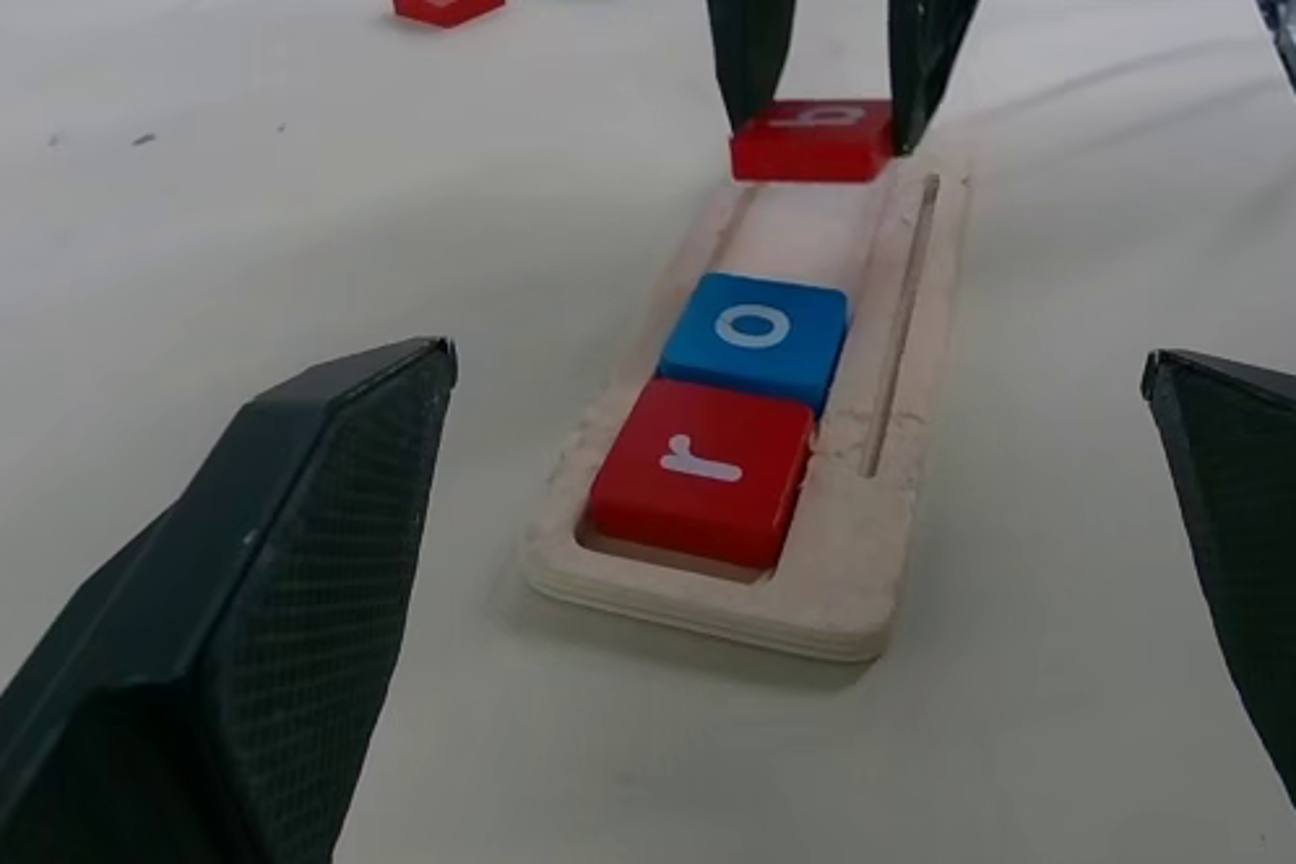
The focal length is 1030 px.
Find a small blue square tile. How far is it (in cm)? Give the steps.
Position in the image: (758, 337)
Edge pixels: (681, 317), (836, 353)
Span in the image = √((836 - 681)² + (353 - 317)²) = 159 px
Real span ≈ 2.9 cm
Depth = focal length × real span / span in the image = 1030 × 2.9 / 159 = 18.8 cm
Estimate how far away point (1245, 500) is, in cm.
8.5
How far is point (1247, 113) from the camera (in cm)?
27.9
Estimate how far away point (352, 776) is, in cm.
7.5
